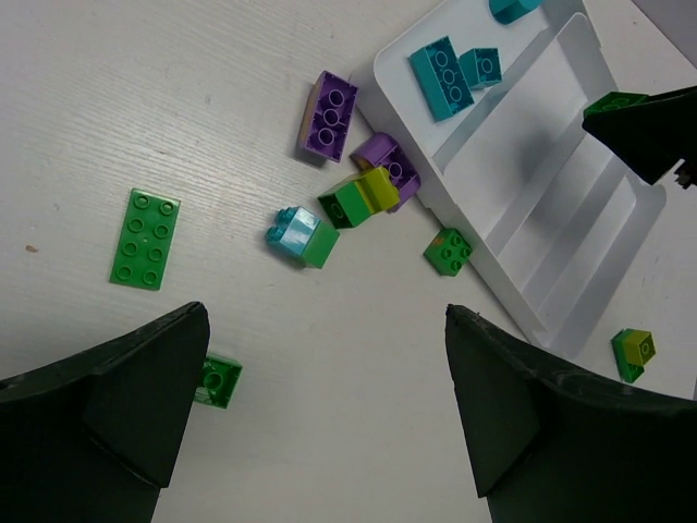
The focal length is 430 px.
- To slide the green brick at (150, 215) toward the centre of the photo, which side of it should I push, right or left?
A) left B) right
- A
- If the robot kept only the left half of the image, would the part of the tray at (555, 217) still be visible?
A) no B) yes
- A
